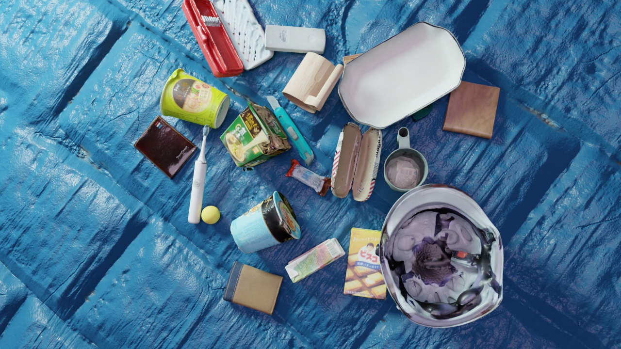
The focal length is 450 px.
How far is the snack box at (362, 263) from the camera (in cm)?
93.4
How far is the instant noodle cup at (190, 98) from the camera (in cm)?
98.2
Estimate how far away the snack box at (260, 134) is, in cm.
95.6
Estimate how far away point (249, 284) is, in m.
0.947
